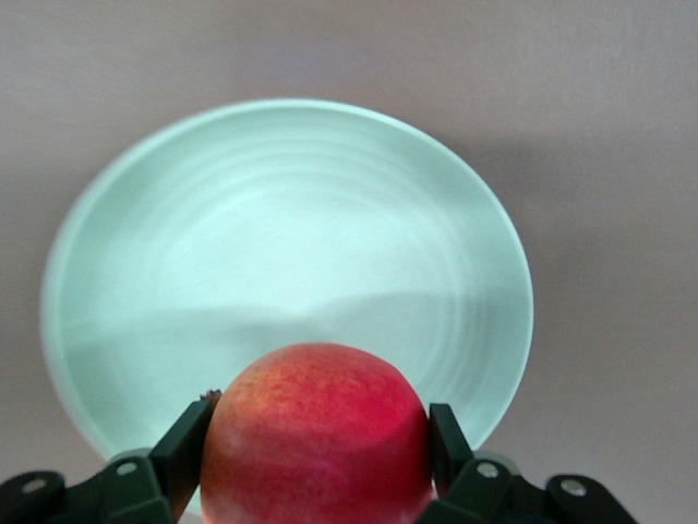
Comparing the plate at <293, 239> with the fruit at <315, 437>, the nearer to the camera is the fruit.
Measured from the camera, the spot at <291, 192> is 194mm away.
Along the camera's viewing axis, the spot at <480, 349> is 221mm out.
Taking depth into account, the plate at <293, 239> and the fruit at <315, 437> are 104mm apart.
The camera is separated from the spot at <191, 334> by 211mm.
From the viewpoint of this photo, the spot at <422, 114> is 195mm away.
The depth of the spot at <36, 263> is 201mm.
